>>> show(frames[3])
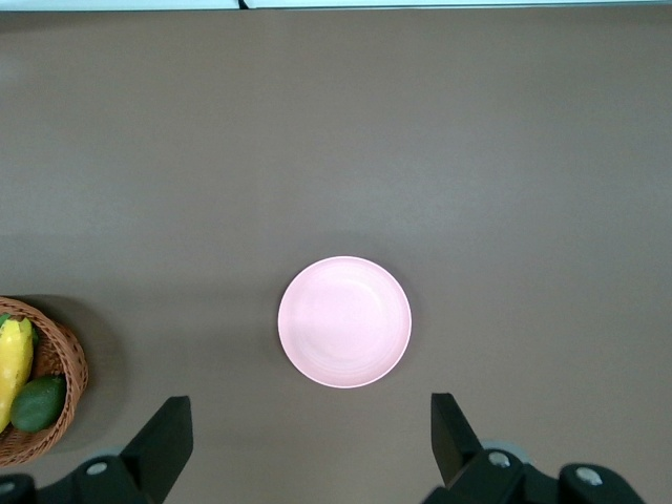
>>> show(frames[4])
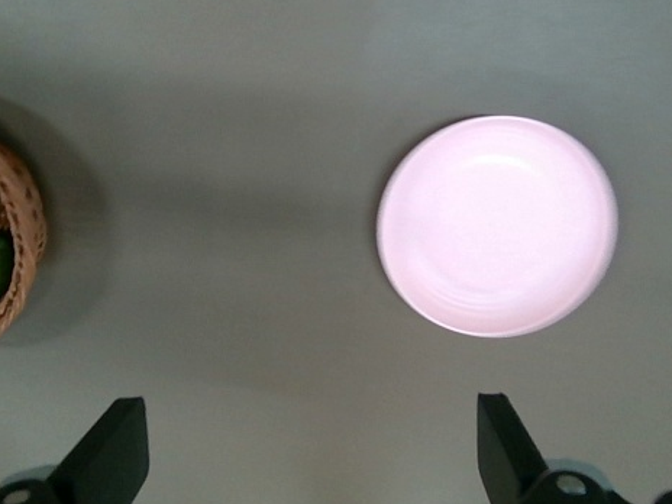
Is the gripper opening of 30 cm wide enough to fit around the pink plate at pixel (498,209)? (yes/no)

yes

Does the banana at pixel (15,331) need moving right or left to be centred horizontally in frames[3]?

right

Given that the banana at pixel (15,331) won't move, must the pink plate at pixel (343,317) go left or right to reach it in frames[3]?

left

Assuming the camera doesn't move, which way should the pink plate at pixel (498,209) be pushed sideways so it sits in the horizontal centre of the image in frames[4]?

left

